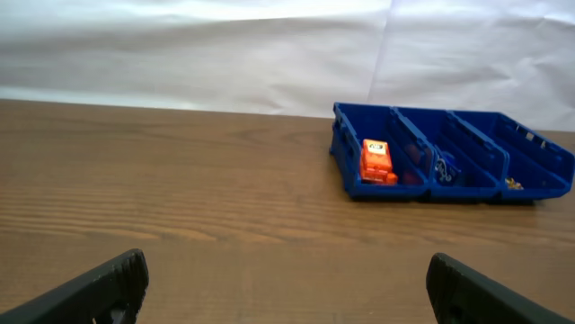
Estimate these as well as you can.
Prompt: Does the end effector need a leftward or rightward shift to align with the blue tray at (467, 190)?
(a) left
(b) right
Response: b

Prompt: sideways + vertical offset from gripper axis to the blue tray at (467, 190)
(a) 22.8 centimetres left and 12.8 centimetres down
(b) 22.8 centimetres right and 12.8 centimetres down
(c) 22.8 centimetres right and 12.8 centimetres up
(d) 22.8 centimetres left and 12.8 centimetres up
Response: b

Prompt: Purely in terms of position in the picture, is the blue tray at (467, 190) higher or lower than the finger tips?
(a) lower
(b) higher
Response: b

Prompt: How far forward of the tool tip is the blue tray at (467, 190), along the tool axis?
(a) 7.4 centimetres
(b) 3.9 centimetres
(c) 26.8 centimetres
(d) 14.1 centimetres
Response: c

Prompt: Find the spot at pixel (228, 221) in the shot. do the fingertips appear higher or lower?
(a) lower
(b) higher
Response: a

